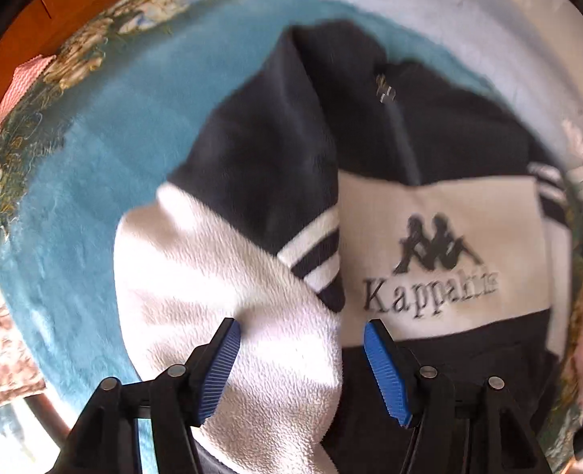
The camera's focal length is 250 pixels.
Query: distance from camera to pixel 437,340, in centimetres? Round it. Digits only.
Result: 15
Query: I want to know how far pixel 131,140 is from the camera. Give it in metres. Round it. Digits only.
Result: 0.21
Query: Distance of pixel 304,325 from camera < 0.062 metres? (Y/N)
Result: N
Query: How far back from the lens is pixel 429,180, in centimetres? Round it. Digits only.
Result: 18
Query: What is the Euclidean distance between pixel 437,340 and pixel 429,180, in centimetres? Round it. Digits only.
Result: 13
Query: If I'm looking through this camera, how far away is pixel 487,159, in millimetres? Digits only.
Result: 189
